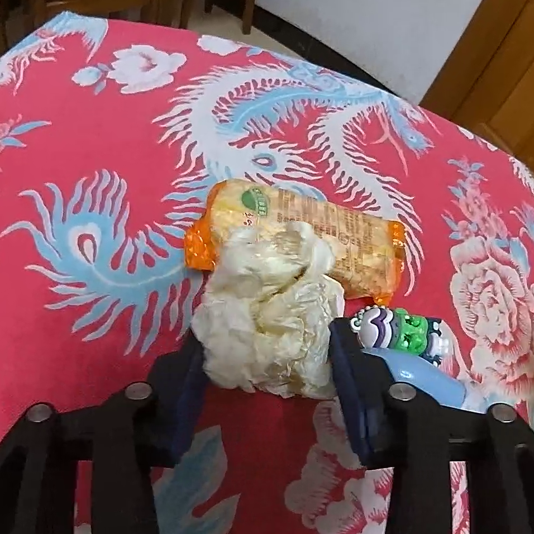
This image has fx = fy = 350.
Benchmarked against the orange snack wrapper, is the white tissue farther or closer from the viewer's standpoint?
closer

Measured against the white tissue, does the orange snack wrapper sit left or right in the frame?
right

Would you say the white tissue is wider than 61 mm?
no

